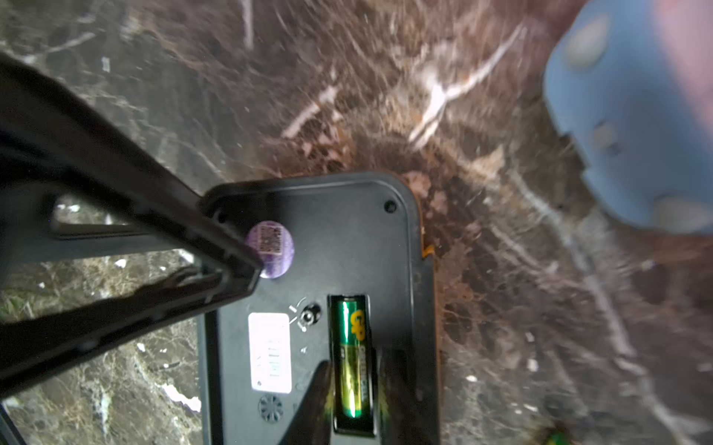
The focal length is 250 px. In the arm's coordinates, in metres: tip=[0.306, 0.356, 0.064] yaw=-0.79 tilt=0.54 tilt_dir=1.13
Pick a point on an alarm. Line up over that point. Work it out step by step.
Alarm: at (348, 238)
Going straight down, the gripper lands at: (357, 363)
Gap right in the picture: about -0.004 m
Gap up in the picture: about 0.047 m
Picture right, in the arm's axes = (cos(yaw), sin(yaw)) = (cos(-0.79), sin(-0.79)) = (0.704, -0.710)
Picture up, in the arm's axes = (-sin(yaw), cos(yaw)) = (0.710, 0.704)
Move = gap right * picture right + gap up * picture up = -0.004 * (0.704, -0.710) + 0.047 * (0.710, 0.704) = (0.031, 0.036) m
New position = tip + move = (0.306, 0.356) + (0.031, 0.036) = (0.337, 0.392) m
Length of the move = sqrt(0.031^2 + 0.036^2) = 0.048 m
Lined up before moving (within 0.02 m)? 0.048 >= 0.02, so no
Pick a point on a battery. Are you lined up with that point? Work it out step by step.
Battery: at (351, 358)
Going straight down, the gripper lands at: (357, 363)
Gap right in the picture: about -0.002 m
Gap up in the picture: about 0.002 m
Picture right, in the arm's axes = (cos(yaw), sin(yaw)) = (cos(-0.79), sin(-0.79)) = (0.704, -0.710)
Picture up, in the arm's axes = (-sin(yaw), cos(yaw)) = (0.710, 0.704)
Move = gap right * picture right + gap up * picture up = -0.002 * (0.704, -0.710) + 0.002 * (0.710, 0.704) = (0.000, 0.003) m
New position = tip + move = (0.306, 0.356) + (0.000, 0.003) = (0.306, 0.359) m
Length of the move = sqrt(0.000^2 + 0.003^2) = 0.003 m
Lined up (within 0.02 m)? 0.003 < 0.02, so yes
